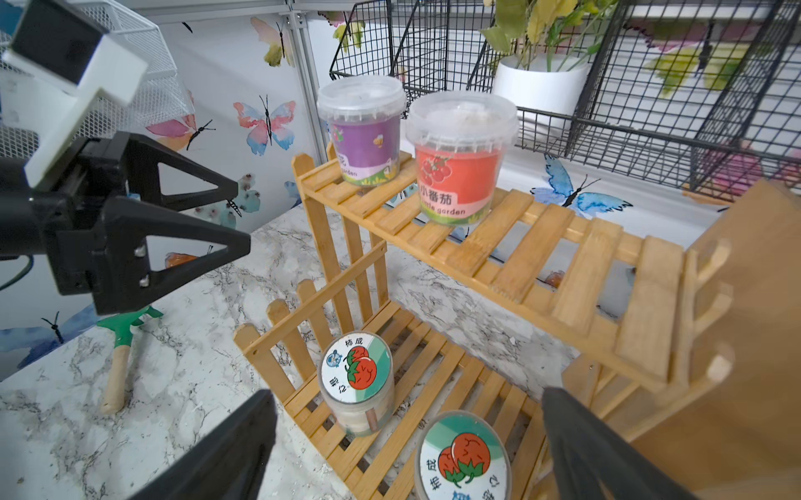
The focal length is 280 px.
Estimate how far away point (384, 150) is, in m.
0.22
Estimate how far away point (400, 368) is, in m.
0.41
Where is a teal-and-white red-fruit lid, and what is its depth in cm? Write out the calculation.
Pixel: (357, 358)
Opposite edges: (320, 367), (391, 367)
Apparent size = 391 - 320 = 71 px
Real size ≈ 7.9 cm
Depth = focal length * real size / apparent size = 280 * 7.9 / 71 = 31.2 cm
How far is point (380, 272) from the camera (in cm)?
43.2
